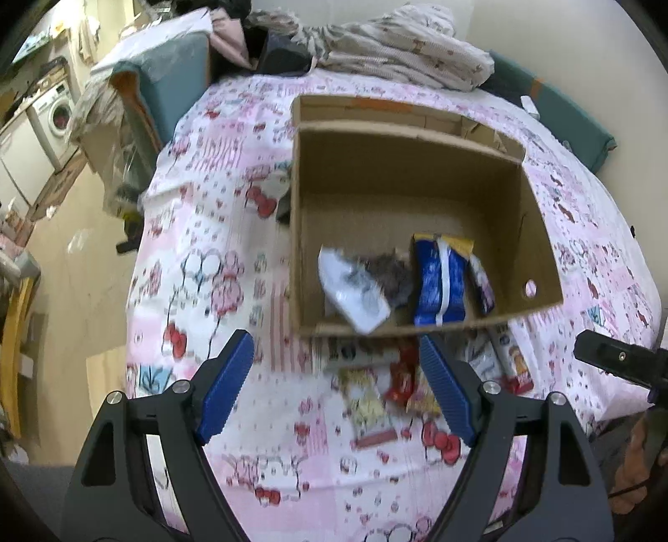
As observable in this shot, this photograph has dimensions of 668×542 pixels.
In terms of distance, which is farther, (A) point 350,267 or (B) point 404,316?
(B) point 404,316

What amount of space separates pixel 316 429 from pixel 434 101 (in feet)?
2.819

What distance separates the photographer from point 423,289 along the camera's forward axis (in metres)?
0.254

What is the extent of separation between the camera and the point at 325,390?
22.6 cm

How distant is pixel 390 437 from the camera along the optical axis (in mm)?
202

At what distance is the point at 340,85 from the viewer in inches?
25.81

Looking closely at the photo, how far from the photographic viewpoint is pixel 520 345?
0.260 m

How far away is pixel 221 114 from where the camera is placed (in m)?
0.459

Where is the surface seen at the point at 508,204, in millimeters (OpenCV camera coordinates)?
(232, -84, 283)

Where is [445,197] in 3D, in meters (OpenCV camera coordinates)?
(0.154, -0.098, 0.329)

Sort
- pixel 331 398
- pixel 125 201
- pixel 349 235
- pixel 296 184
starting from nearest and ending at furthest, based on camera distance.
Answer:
pixel 296 184 → pixel 331 398 → pixel 349 235 → pixel 125 201

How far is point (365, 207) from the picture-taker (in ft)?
1.026

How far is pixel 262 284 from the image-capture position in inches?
10.95

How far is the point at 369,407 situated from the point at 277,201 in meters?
0.281

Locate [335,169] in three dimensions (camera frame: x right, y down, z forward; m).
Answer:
(0.000, -0.108, 0.271)

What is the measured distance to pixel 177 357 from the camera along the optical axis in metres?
0.219

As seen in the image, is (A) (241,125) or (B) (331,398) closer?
(B) (331,398)

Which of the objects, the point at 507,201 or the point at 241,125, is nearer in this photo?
the point at 507,201

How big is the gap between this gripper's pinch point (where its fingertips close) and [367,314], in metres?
0.054

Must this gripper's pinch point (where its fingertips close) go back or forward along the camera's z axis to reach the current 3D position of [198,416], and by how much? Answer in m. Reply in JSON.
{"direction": "back", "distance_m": 0.070}

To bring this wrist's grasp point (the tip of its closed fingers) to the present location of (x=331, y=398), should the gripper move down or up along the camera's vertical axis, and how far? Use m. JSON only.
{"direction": "down", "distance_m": 0.089}

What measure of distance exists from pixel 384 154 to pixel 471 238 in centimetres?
17.0

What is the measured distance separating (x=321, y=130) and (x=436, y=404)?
280 millimetres

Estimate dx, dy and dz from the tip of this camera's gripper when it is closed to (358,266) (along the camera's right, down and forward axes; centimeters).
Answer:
(1.9, -3.5, 7.8)

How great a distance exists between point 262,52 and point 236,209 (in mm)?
671

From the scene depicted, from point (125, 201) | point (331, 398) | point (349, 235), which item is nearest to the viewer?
point (331, 398)

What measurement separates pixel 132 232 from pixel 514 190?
2.869 feet
